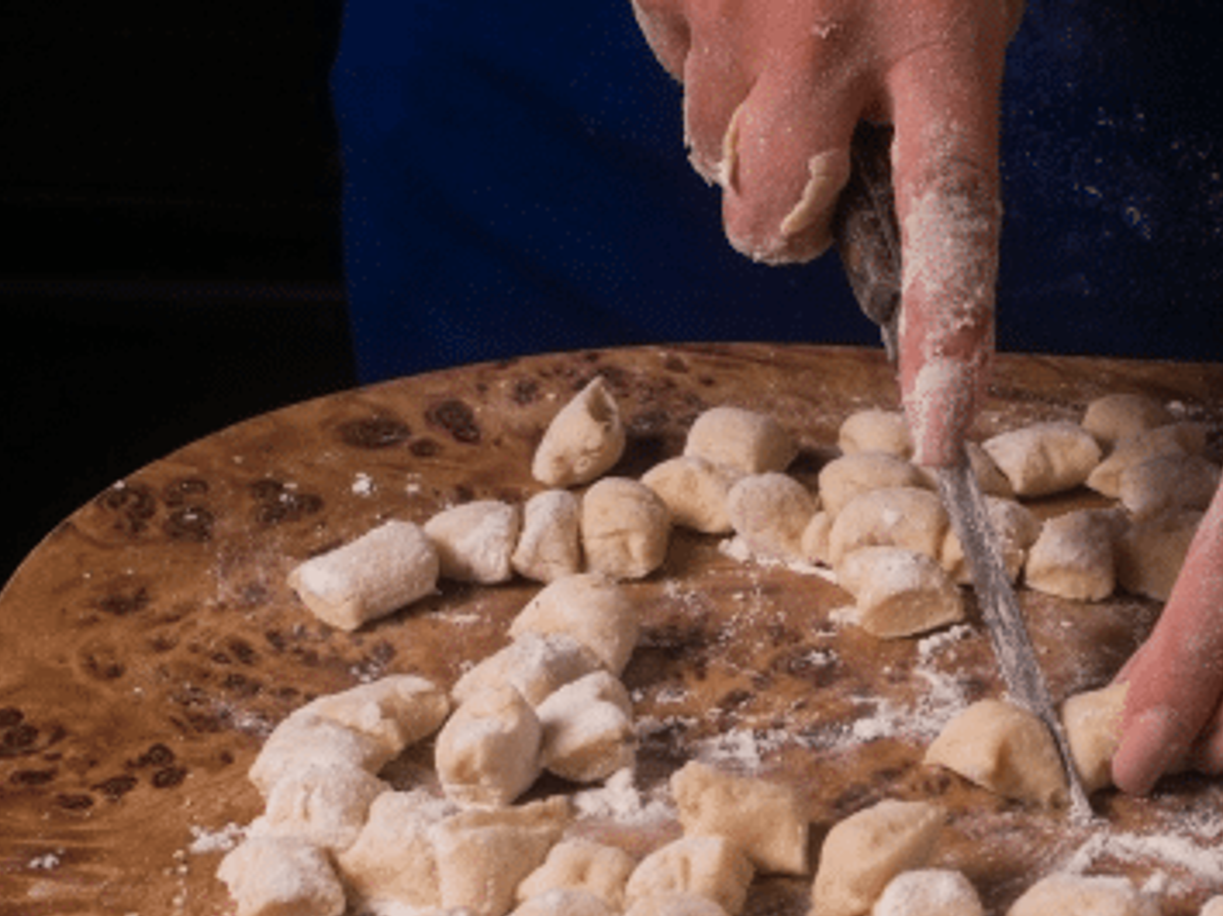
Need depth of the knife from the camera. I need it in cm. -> 68.1 cm
